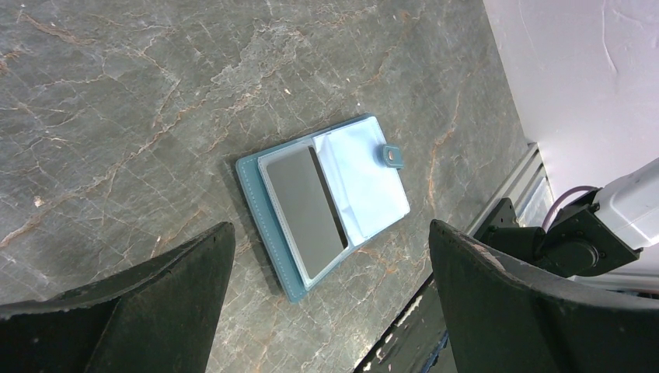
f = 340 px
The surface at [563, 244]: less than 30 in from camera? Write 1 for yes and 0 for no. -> 1
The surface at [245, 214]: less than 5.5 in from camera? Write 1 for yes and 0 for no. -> 0
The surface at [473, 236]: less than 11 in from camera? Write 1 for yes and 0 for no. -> 0
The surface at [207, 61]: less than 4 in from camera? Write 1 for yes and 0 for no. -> 0
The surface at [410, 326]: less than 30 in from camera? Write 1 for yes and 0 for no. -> 1
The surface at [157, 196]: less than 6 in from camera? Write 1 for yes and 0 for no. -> 0
